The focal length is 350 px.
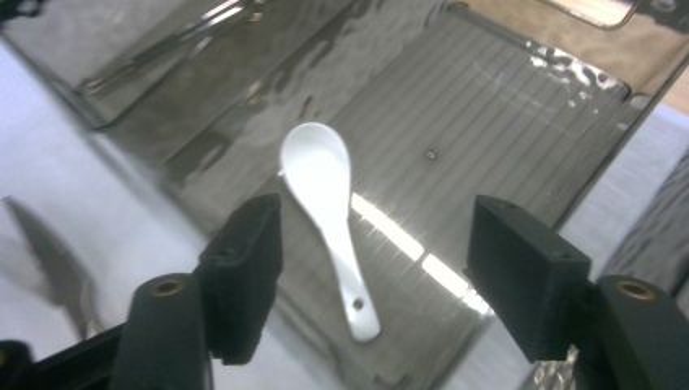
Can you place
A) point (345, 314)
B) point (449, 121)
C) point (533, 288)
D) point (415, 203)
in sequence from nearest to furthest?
point (533, 288), point (345, 314), point (415, 203), point (449, 121)

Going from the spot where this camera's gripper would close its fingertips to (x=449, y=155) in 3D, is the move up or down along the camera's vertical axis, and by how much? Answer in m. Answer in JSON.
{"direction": "up", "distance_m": 0.033}

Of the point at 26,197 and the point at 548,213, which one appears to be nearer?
the point at 548,213

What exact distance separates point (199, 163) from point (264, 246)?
195 mm

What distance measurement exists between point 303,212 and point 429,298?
95mm

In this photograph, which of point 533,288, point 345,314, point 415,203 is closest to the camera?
point 533,288

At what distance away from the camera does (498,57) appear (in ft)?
0.862

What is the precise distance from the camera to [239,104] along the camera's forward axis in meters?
0.271

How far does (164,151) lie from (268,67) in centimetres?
10.3

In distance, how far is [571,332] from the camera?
7.0cm

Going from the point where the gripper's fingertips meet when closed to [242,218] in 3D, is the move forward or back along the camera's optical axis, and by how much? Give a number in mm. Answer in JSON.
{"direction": "back", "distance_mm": 26}

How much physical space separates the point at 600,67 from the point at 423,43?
4.89 inches

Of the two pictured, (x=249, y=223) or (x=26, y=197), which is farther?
(x=26, y=197)

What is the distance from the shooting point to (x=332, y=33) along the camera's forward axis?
0.947 feet

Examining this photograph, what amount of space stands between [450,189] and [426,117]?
5.7 centimetres

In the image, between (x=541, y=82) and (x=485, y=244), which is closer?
(x=485, y=244)

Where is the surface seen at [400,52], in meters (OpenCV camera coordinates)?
(0.044, -0.111, 0.274)

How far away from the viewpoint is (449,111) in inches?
9.81

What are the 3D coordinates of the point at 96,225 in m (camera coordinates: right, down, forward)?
(-0.175, 0.021, 0.248)

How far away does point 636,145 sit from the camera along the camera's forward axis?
0.227 m

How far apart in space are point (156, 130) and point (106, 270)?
108mm

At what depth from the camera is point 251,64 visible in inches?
11.27

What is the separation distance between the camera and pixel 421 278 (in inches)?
8.17

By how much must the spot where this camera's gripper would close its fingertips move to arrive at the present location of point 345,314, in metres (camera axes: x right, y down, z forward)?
(-0.008, 0.063, 0.092)

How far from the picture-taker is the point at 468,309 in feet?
0.654

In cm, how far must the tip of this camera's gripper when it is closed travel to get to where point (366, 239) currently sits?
11.0

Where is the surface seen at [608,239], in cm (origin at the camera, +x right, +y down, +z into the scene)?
(15.6, 2.6, 20.7)
